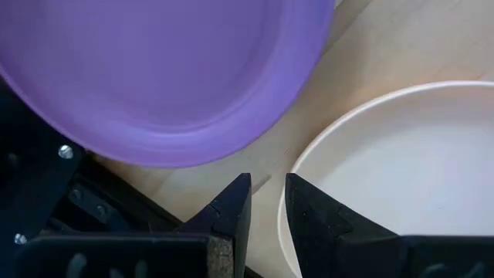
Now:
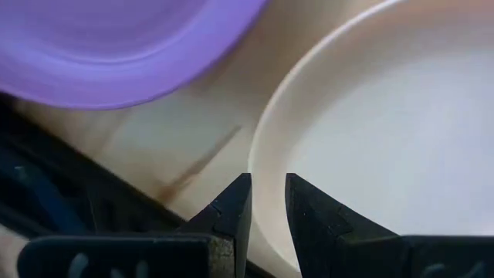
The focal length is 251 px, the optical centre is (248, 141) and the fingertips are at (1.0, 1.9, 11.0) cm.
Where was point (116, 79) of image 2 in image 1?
[179, 145]
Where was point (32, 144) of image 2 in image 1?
[110, 188]
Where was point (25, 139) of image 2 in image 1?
[105, 185]
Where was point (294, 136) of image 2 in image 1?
[319, 180]
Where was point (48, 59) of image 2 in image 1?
[125, 128]
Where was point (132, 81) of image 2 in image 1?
[193, 146]
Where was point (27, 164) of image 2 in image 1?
[106, 205]
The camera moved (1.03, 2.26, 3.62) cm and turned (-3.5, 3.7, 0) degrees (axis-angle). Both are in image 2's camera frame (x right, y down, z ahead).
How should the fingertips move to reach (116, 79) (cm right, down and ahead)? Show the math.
Same point in image 1: (179, 145)
Lens distortion: small
Without the rotation = (179, 145) rotated by (3.5, -3.7, 0) degrees = (161, 130)
Parallax in y = 130 - 79 = 51 px
Pixels from centre = 130 - 141 = -11 px
Depth = (focal length · move down - pixels from centre · move ahead) / parallax = (251 · 2.26 - (-11) · 3.62) / 51 = (567.26 - (-39.82)) / 51 = 607.08 / 51 = 11.9 cm
Right of the camera = (x - centre x) · depth / focal length = (116 - 248) · 11.9 / 251 = -6.3 cm
Down from the camera = (y - centre y) · depth / focal length = (79 - 141) · 11.9 / 251 = -2.9 cm
Offset = (right, down, depth) - fingertips = (-6.3, -2.9, 11.9) - (1.0, 1.9, 11.0) = (-7.3, -4.8, 0.9) cm
If I closed now, would that point be between the fingertips? no
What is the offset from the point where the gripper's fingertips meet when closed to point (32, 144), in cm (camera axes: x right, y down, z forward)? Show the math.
Same point in image 1: (110, 188)
Lens distortion: small
Without the rotation = (110, 188) rotated by (3.5, -3.7, 0) degrees = (90, 174)
Parallax in x = 90 - 32 = 58 px
Pixels from centre = 90 - 248 = -158 px
Depth = (focal length · move right - pixels from centre · move ahead) / parallax = (251 · 1.03 - (-158) · 3.62) / 58 = (258.53 - (-571.96)) / 58 = 830.49 / 58 = 14.3 cm
Right of the camera ≈ -12.5 cm
Down from the camera ≈ 0.2 cm
Offset = (right, down, depth) - fingertips = (-12.5, 0.2, 14.3) - (1.0, 1.9, 11.0) = (-13.5, -1.7, 3.3) cm
If I closed now, would that point be between the fingertips? no
